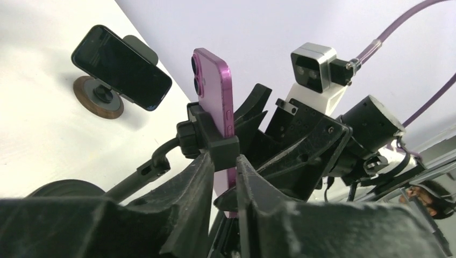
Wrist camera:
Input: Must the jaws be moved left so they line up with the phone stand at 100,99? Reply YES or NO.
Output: YES
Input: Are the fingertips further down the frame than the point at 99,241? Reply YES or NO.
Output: NO
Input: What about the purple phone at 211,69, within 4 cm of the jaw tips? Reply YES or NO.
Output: NO
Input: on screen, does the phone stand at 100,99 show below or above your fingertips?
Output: above
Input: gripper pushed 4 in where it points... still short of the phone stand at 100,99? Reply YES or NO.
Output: YES
